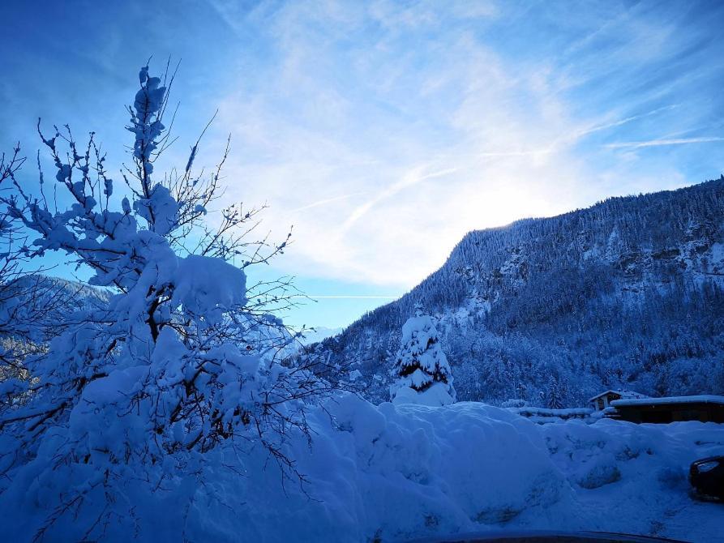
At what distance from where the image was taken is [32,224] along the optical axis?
3588mm

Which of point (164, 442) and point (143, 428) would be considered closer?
point (143, 428)

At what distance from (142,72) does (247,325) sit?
2.87 metres

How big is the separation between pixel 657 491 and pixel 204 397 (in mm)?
9254

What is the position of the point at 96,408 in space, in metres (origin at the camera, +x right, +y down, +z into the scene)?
(-2.16, 1.11, 3.23)

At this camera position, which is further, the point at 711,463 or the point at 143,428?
the point at 711,463

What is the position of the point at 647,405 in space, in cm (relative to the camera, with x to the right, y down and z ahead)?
(1308, 615, 1819)

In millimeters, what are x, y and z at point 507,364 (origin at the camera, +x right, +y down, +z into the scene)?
(28339, 18027, 77062)

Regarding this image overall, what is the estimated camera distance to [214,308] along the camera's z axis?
12.2 ft

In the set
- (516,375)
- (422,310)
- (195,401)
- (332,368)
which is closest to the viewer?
(195,401)

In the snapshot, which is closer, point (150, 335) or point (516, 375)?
point (150, 335)

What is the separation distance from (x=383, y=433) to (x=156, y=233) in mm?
4475

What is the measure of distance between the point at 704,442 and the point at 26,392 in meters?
14.4

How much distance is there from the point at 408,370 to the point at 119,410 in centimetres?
2105

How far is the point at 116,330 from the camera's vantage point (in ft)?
12.8

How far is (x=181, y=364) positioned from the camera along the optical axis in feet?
11.2

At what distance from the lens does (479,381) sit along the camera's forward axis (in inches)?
2817

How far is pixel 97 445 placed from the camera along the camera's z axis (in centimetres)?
322

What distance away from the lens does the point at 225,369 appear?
3.57 meters

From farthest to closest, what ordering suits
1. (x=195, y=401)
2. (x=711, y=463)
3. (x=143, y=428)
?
(x=711, y=463)
(x=195, y=401)
(x=143, y=428)

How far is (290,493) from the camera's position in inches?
199

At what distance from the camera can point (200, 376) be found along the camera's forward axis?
12.3 ft

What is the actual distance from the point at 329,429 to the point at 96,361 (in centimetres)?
358
